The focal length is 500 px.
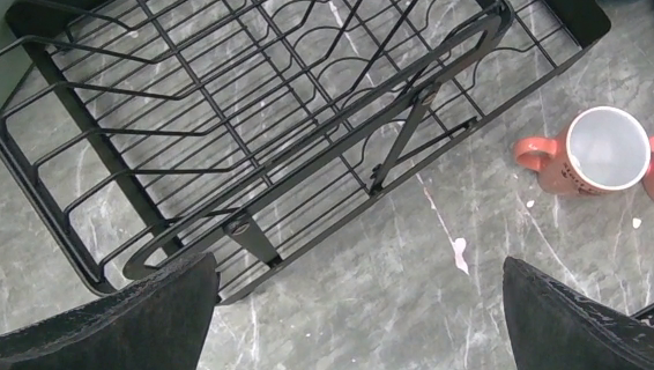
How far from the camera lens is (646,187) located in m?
0.447

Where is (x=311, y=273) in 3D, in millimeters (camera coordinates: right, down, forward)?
(-12, 77, 434)

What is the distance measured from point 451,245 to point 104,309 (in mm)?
373

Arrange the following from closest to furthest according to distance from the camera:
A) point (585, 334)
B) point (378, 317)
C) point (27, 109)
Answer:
point (585, 334) < point (378, 317) < point (27, 109)

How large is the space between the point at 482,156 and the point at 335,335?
0.692 ft

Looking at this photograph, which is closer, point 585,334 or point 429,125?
point 585,334

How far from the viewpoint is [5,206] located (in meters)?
0.445

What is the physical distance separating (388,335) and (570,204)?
0.210m

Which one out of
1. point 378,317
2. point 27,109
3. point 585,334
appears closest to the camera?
point 585,334

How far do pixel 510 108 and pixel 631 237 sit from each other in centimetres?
16.8

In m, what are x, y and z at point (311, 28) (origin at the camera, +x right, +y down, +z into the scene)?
(-0.013, -0.148, 0.483)

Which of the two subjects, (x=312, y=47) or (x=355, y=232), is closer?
(x=355, y=232)

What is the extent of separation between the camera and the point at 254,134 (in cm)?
46.0

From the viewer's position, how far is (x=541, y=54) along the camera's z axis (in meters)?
0.480

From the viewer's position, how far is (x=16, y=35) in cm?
41.9

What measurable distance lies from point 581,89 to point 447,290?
0.790ft

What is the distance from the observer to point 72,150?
45.6 centimetres

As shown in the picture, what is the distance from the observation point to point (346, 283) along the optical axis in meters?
0.433

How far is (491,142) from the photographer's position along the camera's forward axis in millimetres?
461

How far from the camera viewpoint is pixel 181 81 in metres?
0.469

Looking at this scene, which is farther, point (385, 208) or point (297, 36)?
point (297, 36)

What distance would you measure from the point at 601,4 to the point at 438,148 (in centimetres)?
23.9

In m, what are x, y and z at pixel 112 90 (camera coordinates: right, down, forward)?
(-0.180, -0.079, 0.445)
